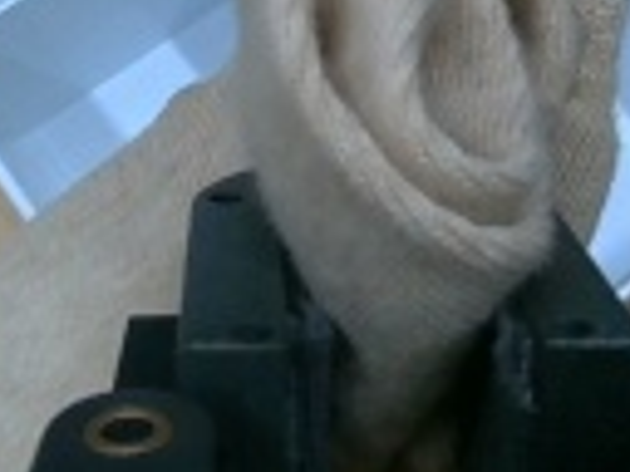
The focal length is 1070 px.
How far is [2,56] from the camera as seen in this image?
23.2cm

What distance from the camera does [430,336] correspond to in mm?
80

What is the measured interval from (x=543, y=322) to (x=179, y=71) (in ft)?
0.702

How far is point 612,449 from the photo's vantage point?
7.4 centimetres

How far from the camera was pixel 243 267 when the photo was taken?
79mm

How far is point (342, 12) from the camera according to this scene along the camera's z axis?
0.075 meters

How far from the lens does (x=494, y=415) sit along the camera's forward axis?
0.078 m

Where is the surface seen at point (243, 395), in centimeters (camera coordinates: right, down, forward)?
(-0.5, 1.0, 7.1)

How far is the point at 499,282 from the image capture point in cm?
7.7

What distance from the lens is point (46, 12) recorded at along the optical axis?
0.756 ft

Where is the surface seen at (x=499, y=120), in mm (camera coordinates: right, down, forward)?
(14, -9, 80)

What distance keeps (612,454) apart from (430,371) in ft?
0.049
